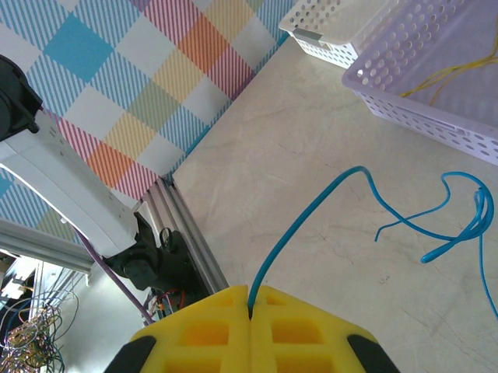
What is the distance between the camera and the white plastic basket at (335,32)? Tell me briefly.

The white plastic basket at (335,32) appears at a camera distance of 22.4 inches.

